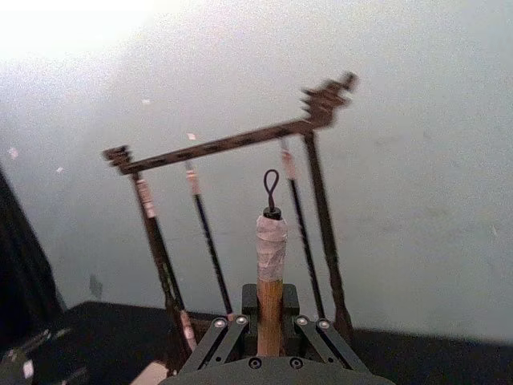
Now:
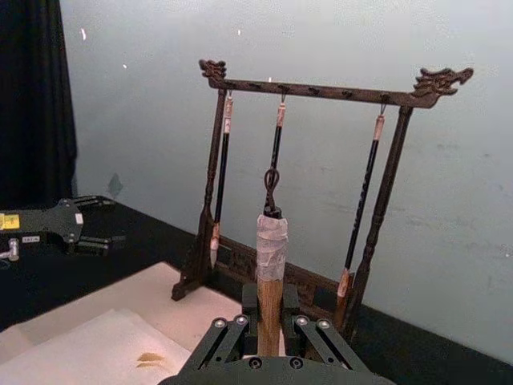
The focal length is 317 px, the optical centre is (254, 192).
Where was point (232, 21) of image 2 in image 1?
[134, 92]
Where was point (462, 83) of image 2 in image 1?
[350, 89]
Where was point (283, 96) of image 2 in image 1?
[187, 163]
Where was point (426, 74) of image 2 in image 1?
[312, 94]
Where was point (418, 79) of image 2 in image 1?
[304, 101]
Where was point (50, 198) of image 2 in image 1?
[38, 321]
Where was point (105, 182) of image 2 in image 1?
[86, 286]
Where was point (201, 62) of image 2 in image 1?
[105, 152]
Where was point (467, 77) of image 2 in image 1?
[352, 83]
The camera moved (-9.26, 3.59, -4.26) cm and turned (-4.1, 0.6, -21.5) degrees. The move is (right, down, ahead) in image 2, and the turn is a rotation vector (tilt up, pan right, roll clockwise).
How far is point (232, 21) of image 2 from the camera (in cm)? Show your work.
In image 1: (134, 92)
Lens distortion: small
Without the rotation = (134, 92) rotated by (4.1, -0.6, 21.5) degrees = (177, 27)
Parallax in x = 177 - 232 = -55 px
Pixels from centre = 177 - 254 = -77 px
Depth = (focal length * move right - pixels from centre * move ahead) / parallax = (317 * (-9.26) - (-77) * (-4.26)) / (-55) = (-2935.42 - 328.02) / (-55) = -3263.44 / (-55) = 59.3 cm
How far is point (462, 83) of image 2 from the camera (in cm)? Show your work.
In image 1: (350, 89)
Lens distortion: small
Without the rotation = (350, 89) rotated by (4.1, -0.6, 21.5) degrees = (384, 107)
Parallax in x = 384 - 462 = -78 px
Pixels from centre = 384 - 254 = 130 px
Depth = (focal length * move right - pixels from centre * move ahead) / parallax = (317 * (-9.26) - 130 * (-4.26)) / (-78) = (-2935.42 - (-553.8)) / (-78) = -2381.62 / (-78) = 30.5 cm
